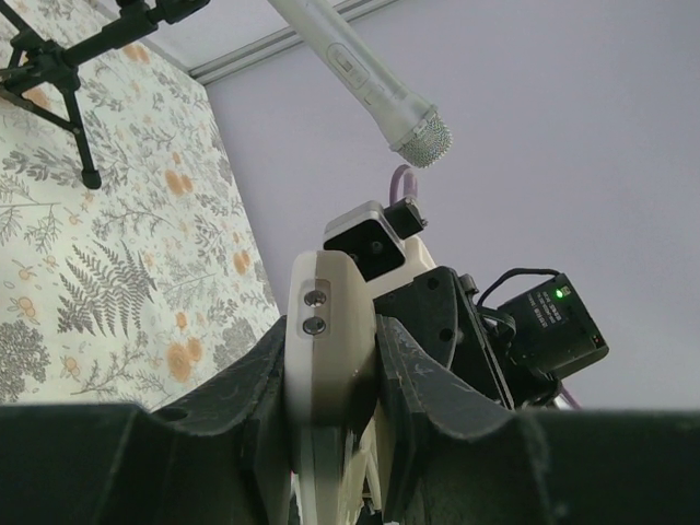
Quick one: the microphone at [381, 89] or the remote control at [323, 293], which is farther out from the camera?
microphone
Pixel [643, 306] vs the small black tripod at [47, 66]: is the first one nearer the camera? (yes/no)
no
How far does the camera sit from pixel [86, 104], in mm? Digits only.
522
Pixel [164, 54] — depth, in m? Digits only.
0.803
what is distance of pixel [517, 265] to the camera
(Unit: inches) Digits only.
33.1
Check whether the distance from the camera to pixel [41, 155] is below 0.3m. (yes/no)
no
